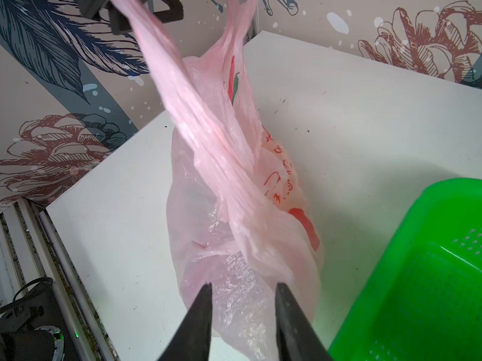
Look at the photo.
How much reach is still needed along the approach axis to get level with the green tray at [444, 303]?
9.1cm.
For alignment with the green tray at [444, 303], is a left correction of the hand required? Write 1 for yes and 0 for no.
0
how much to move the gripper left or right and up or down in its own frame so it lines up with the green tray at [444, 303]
Right 23.6cm, down 14.2cm.
